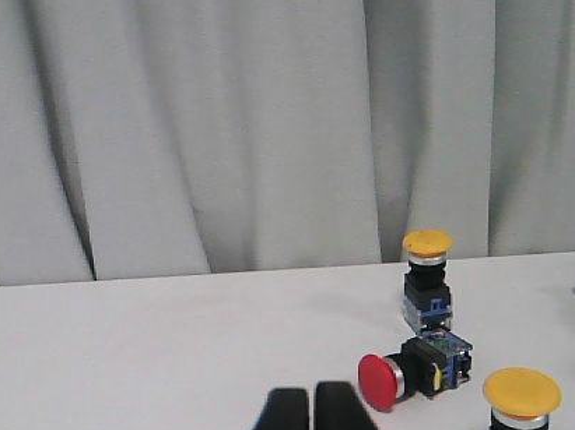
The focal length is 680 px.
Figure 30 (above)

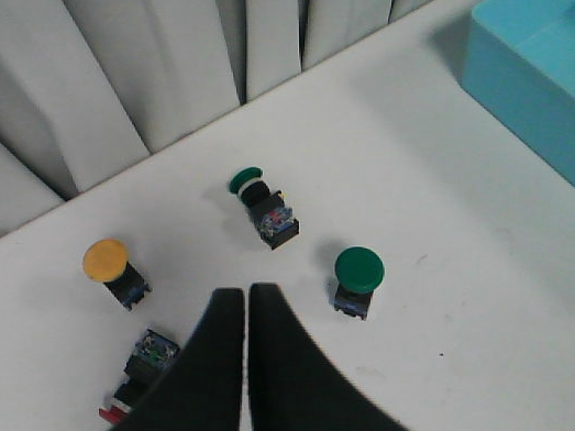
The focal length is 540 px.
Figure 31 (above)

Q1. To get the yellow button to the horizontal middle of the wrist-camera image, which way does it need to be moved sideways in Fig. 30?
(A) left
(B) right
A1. (A)

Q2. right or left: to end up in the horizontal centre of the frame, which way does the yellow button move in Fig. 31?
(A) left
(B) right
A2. (B)

